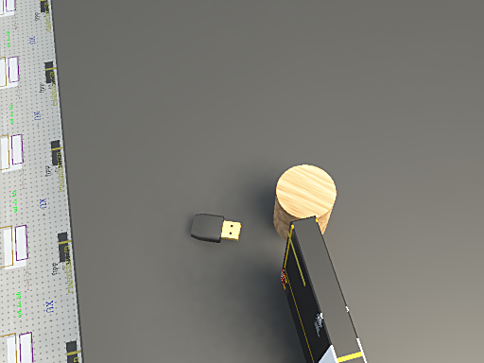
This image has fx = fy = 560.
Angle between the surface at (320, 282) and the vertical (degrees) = 90 degrees
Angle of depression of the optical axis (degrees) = 64 degrees
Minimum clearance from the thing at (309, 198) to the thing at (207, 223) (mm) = 24 mm
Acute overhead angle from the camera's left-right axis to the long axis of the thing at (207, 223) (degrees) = 8 degrees
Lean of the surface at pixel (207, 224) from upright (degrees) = 90 degrees
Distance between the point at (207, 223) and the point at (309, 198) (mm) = 77 mm
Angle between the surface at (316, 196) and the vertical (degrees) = 90 degrees
